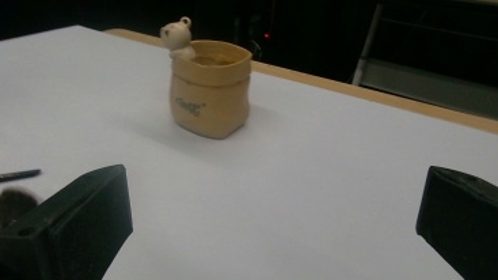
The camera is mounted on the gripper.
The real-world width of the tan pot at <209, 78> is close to 3.0 in.
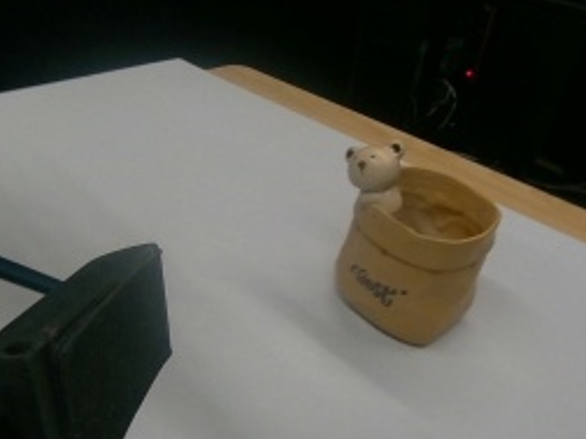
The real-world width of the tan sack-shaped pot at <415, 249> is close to 2.8 in.
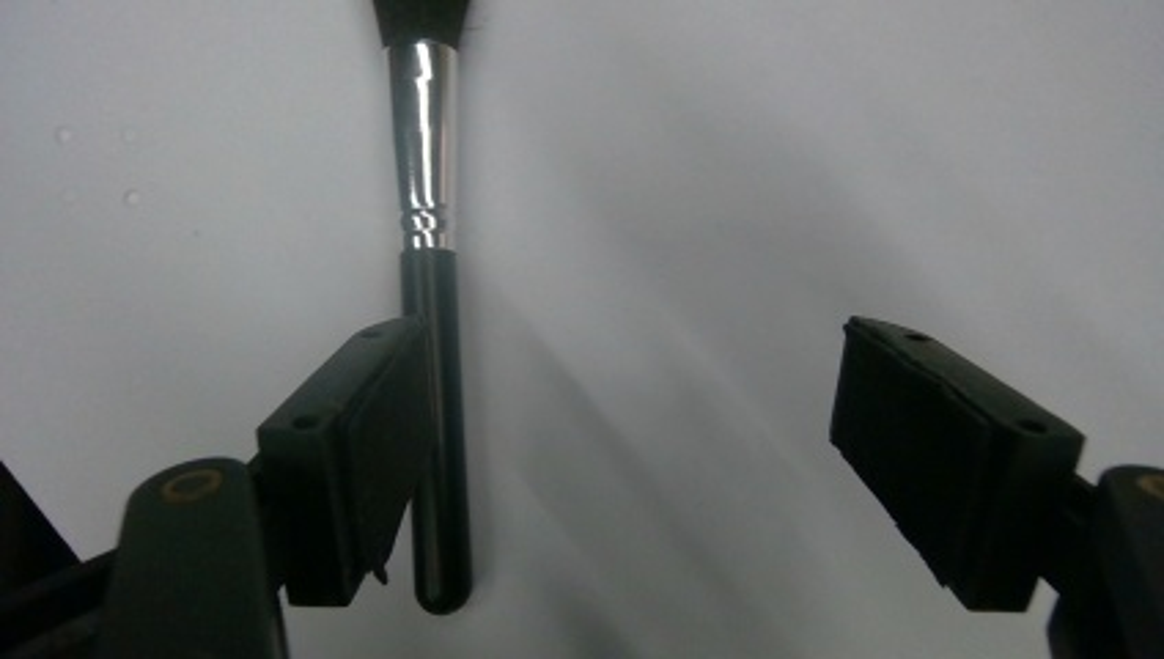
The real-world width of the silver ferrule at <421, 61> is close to 0.5 in.
